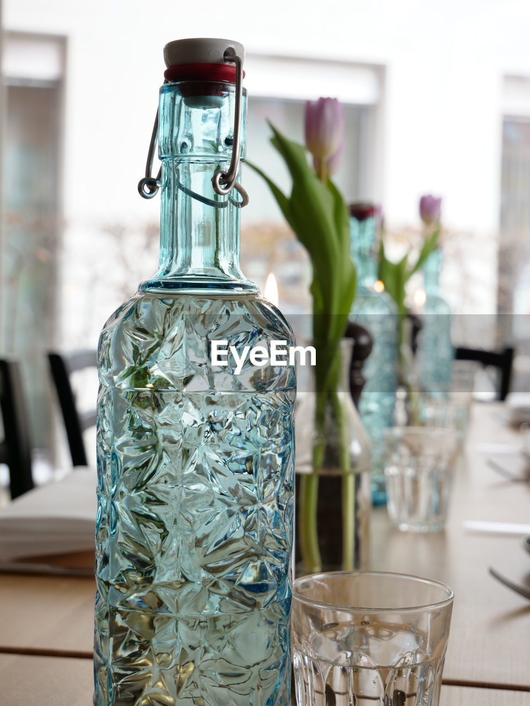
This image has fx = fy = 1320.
Input: How long is the white ceramic bottle cap physically?
Output: 3.3 cm.
Input: Roughly how long would you say the red rubber gasket @ 201,73 is?
Output: 3.3 cm.
Input: Of the red rubber gasket @ 201,73 and the glass bottle @ 381,335, which lies nearer to the camera?
Output: The red rubber gasket.
Input: how long is the thing, the drinking glass @ 419,475
Output: 8.5 cm.
